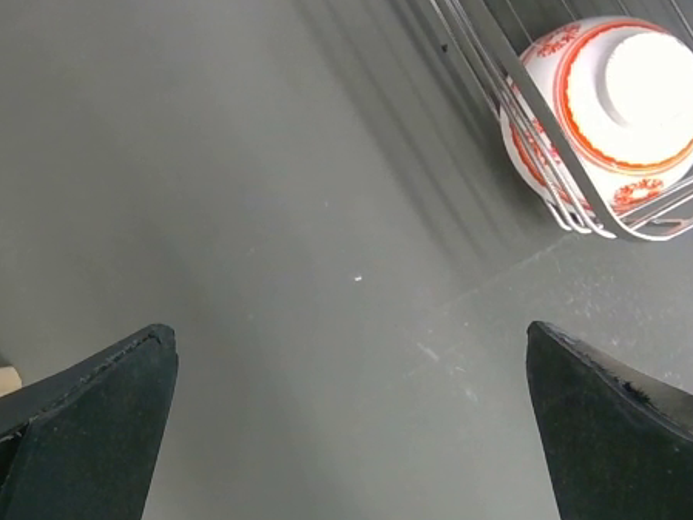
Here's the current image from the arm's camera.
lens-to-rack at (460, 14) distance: 14.8 inches.
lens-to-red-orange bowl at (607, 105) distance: 11.5 inches.
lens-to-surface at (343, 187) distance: 14.5 inches.
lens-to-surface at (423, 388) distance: 14.2 inches.
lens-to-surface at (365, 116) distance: 14.7 inches.
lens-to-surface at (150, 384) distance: 5.1 inches.
